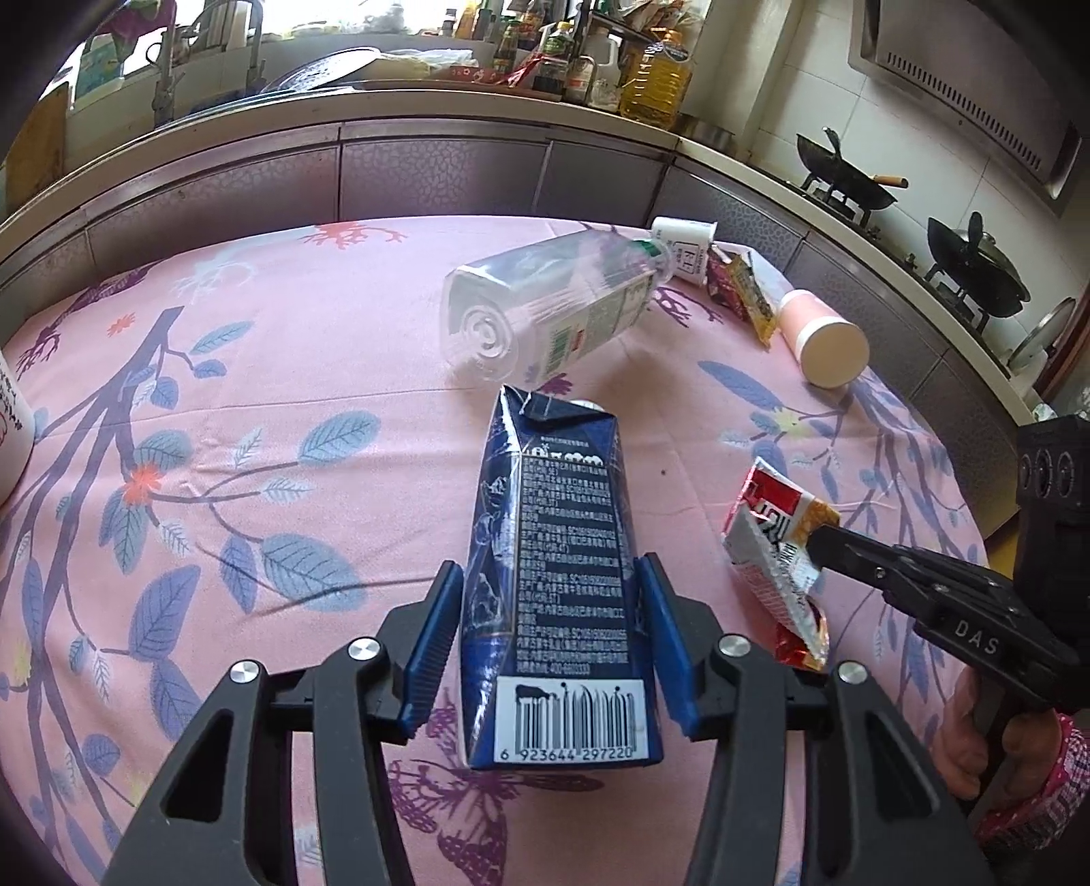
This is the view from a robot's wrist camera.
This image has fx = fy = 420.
- how wide would u say the dark blue carton located at (558, 678) is
[A] 2.5 cm
[B] 4.3 cm
[C] 1.4 cm
[D] 0.8 cm
- B
- the depth at the plastic bottle located at (524, 312)?
[A] 31.7 cm
[B] 16.9 cm
- B
- Tell me how far into the scene the dark blue carton located at (558, 678) sits, measured from the camera.
[A] 8.2 cm
[B] 17.2 cm
[C] 11.9 cm
- A
